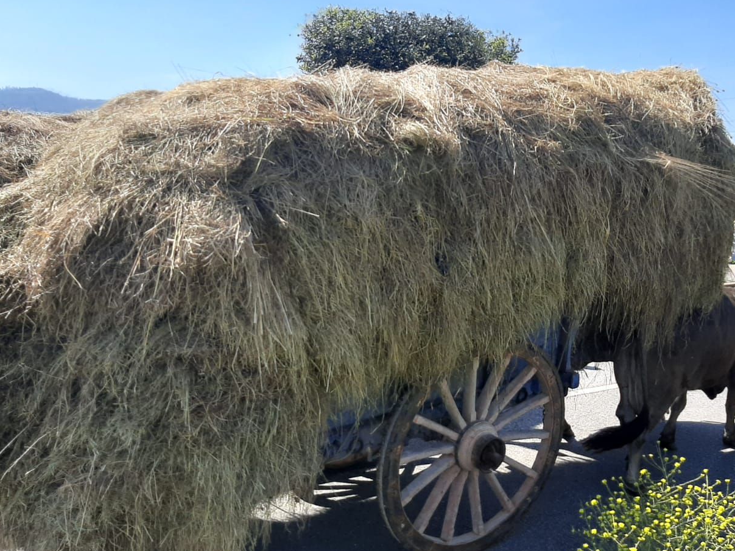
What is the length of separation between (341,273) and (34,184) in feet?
4.74

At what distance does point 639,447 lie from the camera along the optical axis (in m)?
4.62

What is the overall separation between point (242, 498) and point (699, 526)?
7.81 feet

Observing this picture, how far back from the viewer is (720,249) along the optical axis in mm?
4347

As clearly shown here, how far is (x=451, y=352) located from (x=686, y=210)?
184cm

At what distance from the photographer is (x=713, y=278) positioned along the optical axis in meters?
4.45

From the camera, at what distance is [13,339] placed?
277 centimetres

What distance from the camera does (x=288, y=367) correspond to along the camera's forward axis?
2798 millimetres

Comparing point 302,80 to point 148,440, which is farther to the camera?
point 302,80

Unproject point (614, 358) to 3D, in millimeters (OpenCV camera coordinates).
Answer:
(1708, 576, 4717)

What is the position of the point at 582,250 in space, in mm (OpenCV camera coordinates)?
(1143, -133, 3633)

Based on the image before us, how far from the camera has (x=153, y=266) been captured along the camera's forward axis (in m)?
2.66

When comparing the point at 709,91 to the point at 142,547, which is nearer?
the point at 142,547

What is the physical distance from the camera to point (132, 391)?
8.58 ft

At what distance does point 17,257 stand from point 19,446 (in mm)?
728

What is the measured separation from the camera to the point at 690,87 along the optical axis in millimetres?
4594

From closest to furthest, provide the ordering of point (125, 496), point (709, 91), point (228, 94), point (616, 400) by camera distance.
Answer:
point (125, 496) < point (228, 94) < point (709, 91) < point (616, 400)

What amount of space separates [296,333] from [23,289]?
1.06 meters

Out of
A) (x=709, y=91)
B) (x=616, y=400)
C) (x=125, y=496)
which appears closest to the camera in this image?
(x=125, y=496)

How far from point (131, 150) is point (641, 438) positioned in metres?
3.65

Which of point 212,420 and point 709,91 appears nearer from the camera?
point 212,420

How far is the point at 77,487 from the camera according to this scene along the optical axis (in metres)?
2.54

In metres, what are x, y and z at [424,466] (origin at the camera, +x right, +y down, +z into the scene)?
(0.39, 1.29, 4.70)
